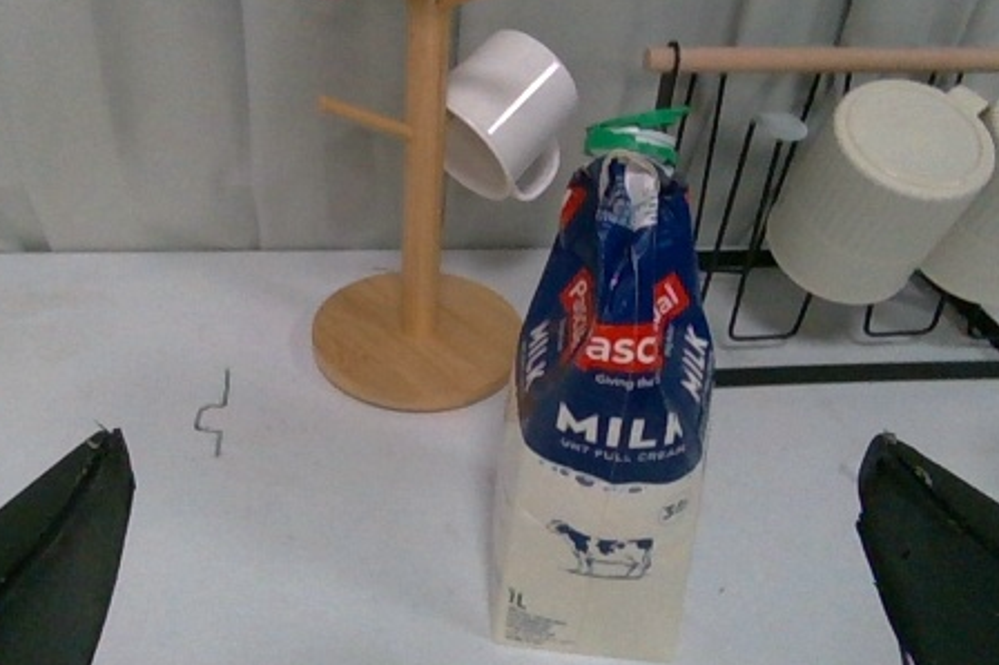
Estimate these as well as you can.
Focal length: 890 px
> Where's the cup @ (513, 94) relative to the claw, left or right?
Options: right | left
right
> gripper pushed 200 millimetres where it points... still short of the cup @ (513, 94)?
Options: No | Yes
Yes
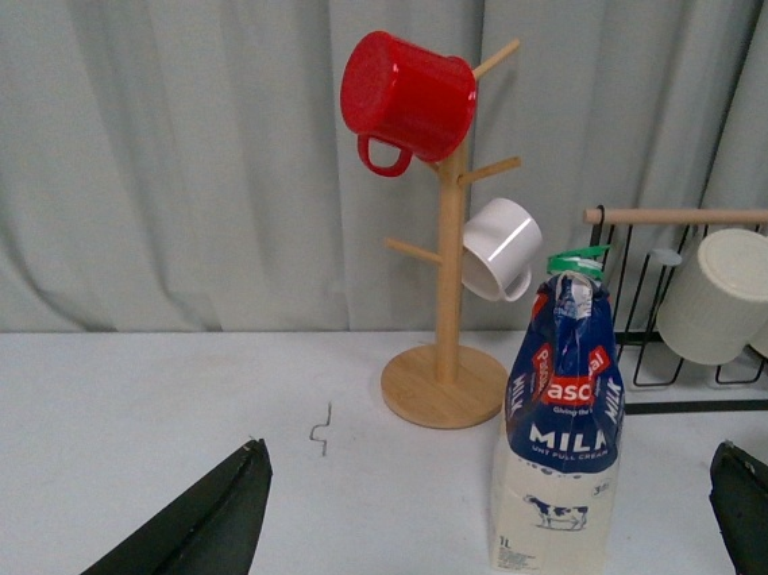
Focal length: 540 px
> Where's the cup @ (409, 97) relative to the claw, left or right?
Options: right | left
left
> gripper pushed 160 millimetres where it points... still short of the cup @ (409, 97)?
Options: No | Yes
Yes
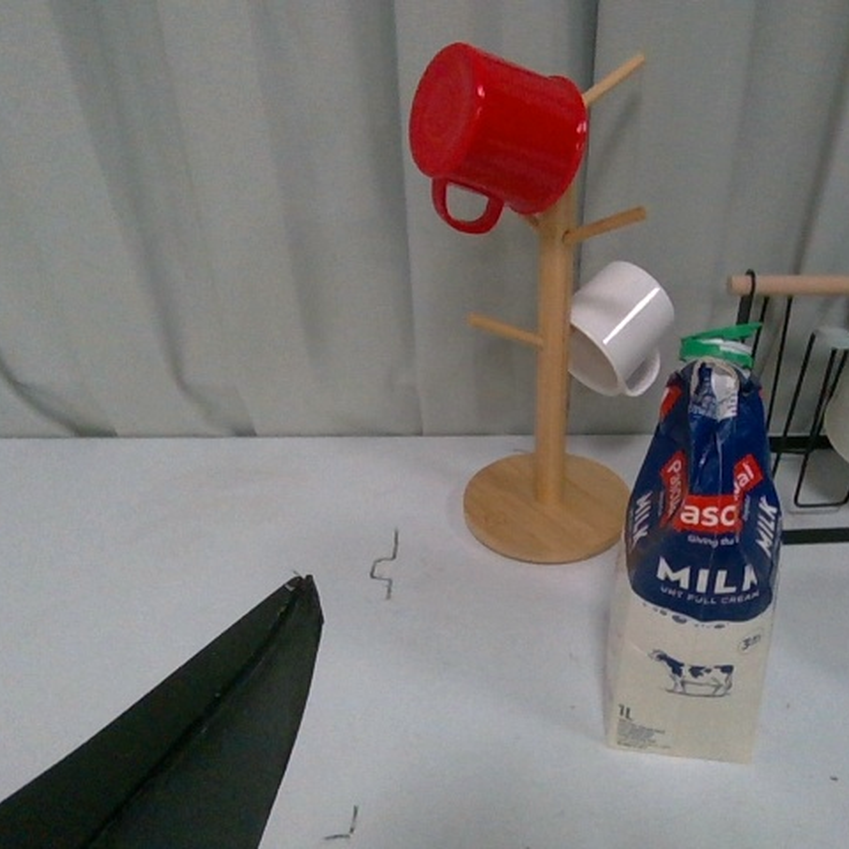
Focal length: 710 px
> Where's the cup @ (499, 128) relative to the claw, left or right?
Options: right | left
left
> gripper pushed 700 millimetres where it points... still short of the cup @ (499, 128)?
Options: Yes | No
No
